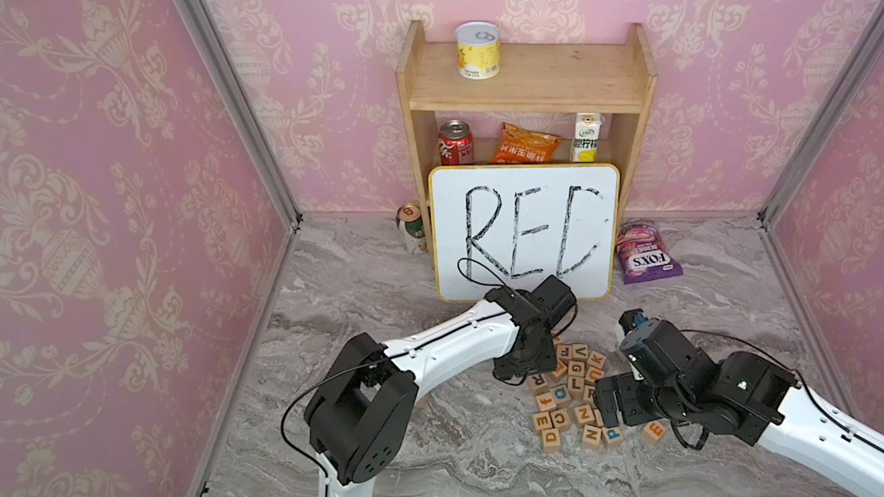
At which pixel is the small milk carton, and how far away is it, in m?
(588, 127), 0.896 m
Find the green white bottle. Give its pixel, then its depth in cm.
(410, 219), 107.3 cm
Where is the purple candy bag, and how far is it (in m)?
(644, 255), 1.108 m
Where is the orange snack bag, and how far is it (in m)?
(515, 145), 0.995 m
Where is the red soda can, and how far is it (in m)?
(455, 137), 0.908 m
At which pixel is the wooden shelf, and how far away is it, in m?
(618, 80), 0.842 m
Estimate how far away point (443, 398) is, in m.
0.932
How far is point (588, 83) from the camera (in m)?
0.832
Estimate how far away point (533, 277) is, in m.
0.990
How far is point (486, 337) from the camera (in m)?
0.593
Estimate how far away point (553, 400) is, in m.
0.900
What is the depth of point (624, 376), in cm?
66.6
